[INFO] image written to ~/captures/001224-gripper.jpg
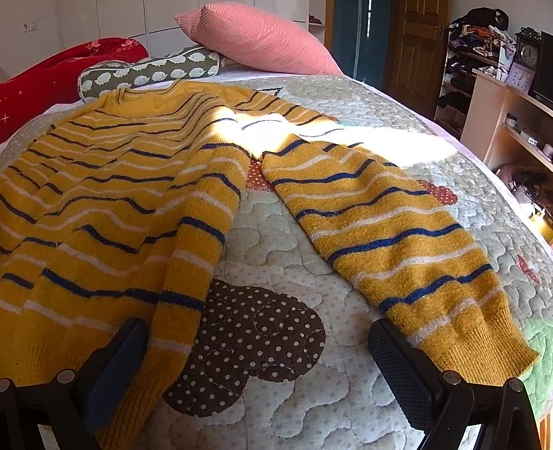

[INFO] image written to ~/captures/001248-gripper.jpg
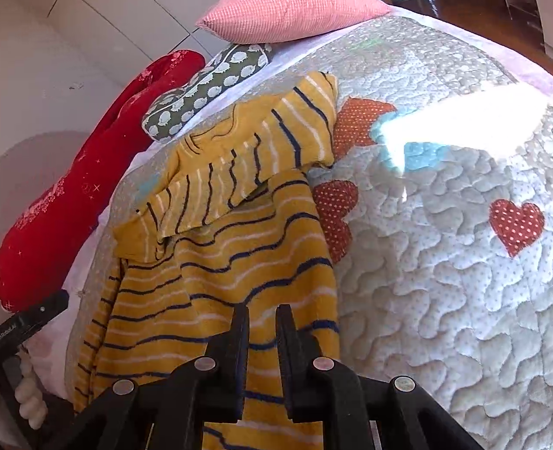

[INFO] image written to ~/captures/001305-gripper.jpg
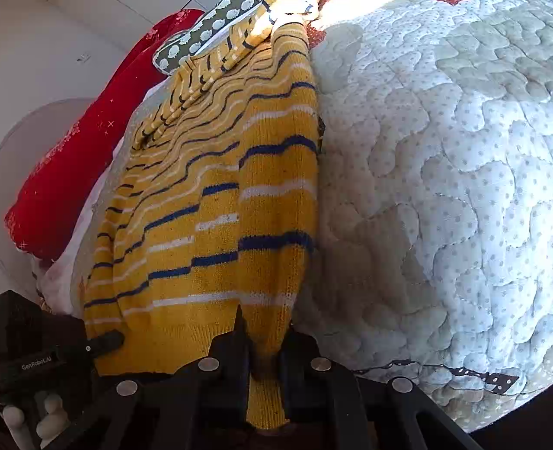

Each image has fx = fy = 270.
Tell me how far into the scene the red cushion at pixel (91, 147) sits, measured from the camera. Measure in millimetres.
700 mm, roughly.
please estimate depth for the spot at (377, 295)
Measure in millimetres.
Around 103 mm.
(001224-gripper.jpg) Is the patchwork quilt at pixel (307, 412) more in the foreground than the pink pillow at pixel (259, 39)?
Yes.
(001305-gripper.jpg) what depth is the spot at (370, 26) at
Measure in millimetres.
160 mm.
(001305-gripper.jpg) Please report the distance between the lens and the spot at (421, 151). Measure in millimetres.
Looks like 92 mm.
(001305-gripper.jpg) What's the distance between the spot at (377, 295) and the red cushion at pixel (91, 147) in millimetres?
Roughly 930 mm in a straight line.
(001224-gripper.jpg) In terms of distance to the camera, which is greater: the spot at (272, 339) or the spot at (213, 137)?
The spot at (213, 137), I'd say.
